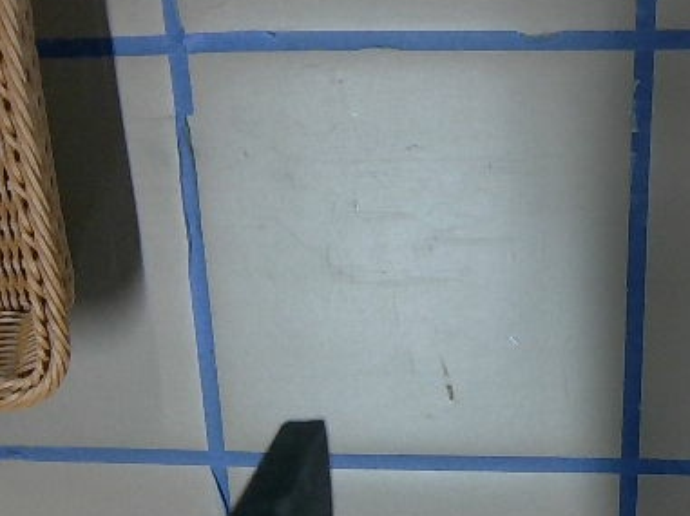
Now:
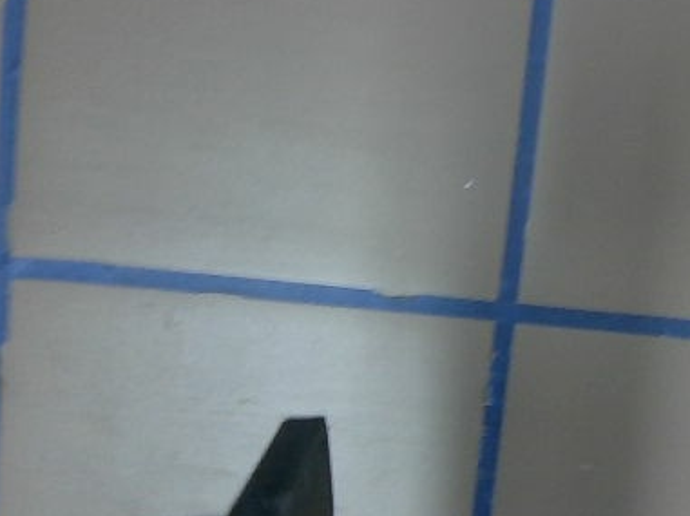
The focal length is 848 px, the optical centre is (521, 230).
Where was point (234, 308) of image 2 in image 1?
[390, 61]
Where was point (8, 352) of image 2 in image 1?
[196, 122]
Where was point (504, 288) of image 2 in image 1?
[641, 17]
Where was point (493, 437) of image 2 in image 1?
[641, 162]
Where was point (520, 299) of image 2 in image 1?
[658, 26]
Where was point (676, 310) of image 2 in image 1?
out of view
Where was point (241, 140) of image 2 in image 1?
out of view
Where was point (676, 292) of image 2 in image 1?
out of view
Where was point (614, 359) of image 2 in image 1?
out of view
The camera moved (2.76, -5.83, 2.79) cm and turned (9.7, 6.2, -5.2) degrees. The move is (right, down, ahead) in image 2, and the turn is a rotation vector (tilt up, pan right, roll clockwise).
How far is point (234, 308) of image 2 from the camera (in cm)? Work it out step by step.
In image 1: (390, 61)
Lens distortion: small
With the camera's turn undone = (390, 61) rotated by (-9.7, -6.2, 5.2) degrees = (307, 189)
Shift in y = 189 - 308 = -119 px
Pixels from centre = 189 - 230 = -41 px
Depth = (focal length × move down - pixels from centre × move ahead) / shift = (848 × (-5.83) - (-41) × 2.79) / (-119) = (-4943.84 - (-114.39)) / (-119) = -4829.45 / (-119) = 40.6 cm
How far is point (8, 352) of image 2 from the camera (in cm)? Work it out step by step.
In image 1: (196, 122)
Lens distortion: small
With the camera's turn undone = (196, 122) rotated by (-9.7, -6.2, 5.2) degrees = (95, 230)
Shift in y = 230 - 352 = -122 px
Pixels from centre = 230 - 230 = 0 px
Depth = (focal length × move down - pixels from centre × move ahead) / shift = (848 × (-5.83) - 0 × 2.79) / (-122) = (-4943.84 - 0) / (-122) = -4943.84 / (-122) = 40.5 cm
